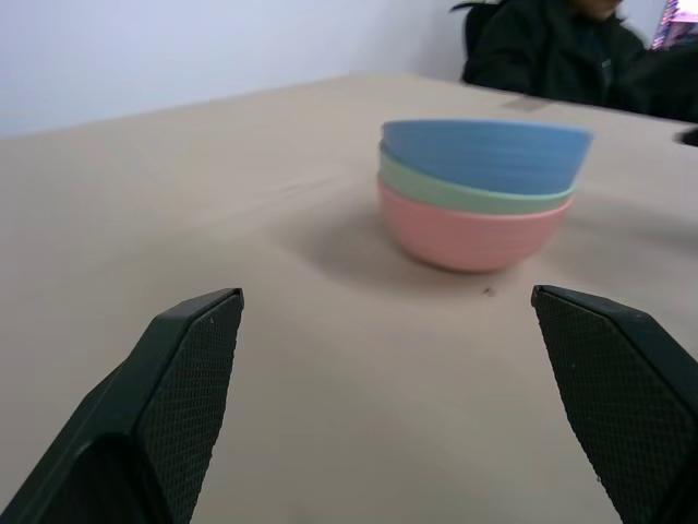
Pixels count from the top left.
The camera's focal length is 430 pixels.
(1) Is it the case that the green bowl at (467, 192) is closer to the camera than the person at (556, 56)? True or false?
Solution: true
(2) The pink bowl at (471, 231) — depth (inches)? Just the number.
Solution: 10.1
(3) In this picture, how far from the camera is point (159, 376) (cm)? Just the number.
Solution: 6.3
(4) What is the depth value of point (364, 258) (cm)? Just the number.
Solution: 30.6
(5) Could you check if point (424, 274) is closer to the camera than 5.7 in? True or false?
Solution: false
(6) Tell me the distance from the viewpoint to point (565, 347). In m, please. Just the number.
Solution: 0.089
